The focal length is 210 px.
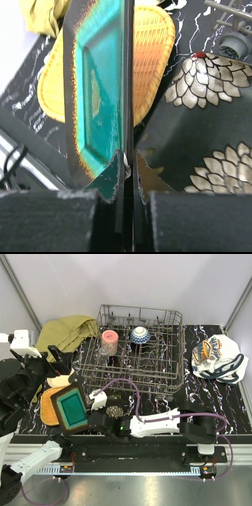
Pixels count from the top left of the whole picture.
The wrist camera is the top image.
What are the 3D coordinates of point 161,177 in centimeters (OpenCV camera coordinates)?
(4.1, 5.9, 23.5)

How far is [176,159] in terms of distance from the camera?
9.28 inches

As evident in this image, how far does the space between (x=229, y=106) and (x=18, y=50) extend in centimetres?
44.7

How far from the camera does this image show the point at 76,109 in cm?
26.2

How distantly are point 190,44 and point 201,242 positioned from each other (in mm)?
294

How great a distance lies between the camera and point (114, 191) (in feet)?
0.255

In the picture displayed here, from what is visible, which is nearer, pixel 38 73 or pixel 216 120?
pixel 216 120

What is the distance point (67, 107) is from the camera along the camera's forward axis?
28.4 centimetres

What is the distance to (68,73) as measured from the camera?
0.898 feet

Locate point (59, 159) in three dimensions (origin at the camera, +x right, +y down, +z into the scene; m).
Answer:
(-0.102, 0.052, 0.314)

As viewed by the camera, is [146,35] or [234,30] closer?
[234,30]

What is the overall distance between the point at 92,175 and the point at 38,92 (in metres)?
0.184

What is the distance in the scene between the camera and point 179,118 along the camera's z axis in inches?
9.73

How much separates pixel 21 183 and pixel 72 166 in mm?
102

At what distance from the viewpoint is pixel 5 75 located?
0.422m

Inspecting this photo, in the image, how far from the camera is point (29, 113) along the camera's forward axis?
36.3cm
